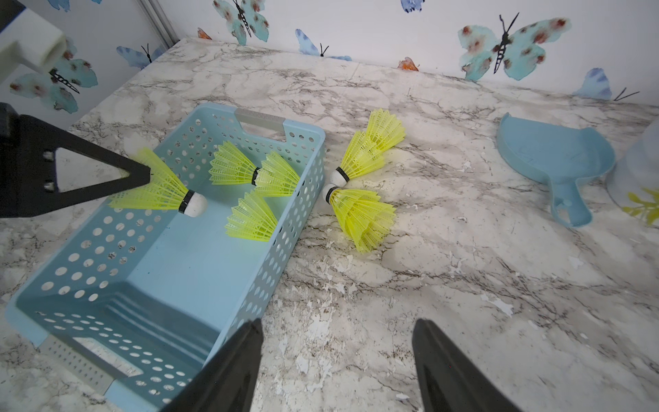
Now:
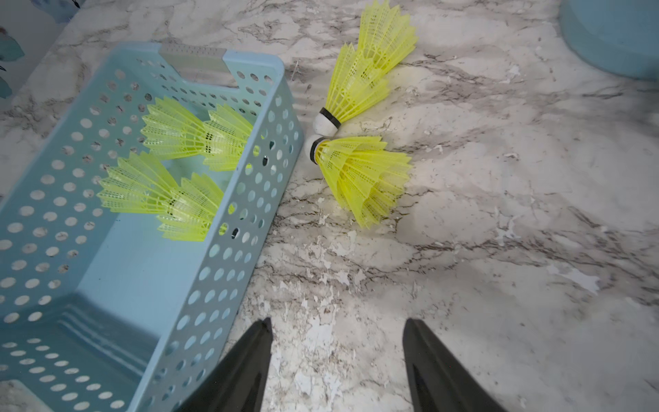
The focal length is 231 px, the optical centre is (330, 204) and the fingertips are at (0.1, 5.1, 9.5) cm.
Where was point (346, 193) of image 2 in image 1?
[351, 226]
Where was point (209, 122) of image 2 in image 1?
[265, 161]
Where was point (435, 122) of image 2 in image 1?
[413, 189]
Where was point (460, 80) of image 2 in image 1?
[432, 164]
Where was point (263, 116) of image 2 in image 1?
[311, 163]
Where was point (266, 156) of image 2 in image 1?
[305, 190]
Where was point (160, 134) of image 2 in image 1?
[222, 165]
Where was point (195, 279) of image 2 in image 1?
[256, 275]
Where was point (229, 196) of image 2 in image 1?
[282, 213]
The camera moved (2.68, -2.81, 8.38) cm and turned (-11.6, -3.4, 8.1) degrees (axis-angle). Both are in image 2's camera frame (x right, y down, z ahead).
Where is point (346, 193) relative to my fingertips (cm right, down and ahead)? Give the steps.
In image 1: (351, 226)
Lens distortion: small, but non-square pixels can throw off triangulation
Estimated depth ≈ 18.3 cm
Right of the camera = (x − centre x) × depth / focal length = (346 − 330) × 18.3 / 231 = 1.3 cm
Down from the camera = (y − centre y) × depth / focal length = (193 − 204) × 18.3 / 231 = -0.9 cm
Offset = (right, down, depth) − fingertips = (1.3, -0.9, 18.3) − (0.1, 5.1, 9.5) = (1.2, -6.0, 8.8) cm
Would the fingertips close on that exact spot? no
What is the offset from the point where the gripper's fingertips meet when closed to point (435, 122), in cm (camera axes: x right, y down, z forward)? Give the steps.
In image 1: (413, 189)
Lens distortion: small
Corrected for the turn = (413, 189) rotated by (11.6, 3.4, -8.1) degrees = (426, 126)
Parallax in x = 426 − 435 = -9 px, too small to triangulate
Estimated depth ≈ 23.4 cm
Right of the camera ≈ 10.5 cm
Down from the camera ≈ -7.7 cm
Offset = (right, down, depth) − fingertips = (10.5, -7.7, 23.4) − (0.1, 5.1, 9.5) = (10.4, -12.8, 13.9) cm
Would the fingertips close on that exact spot? no
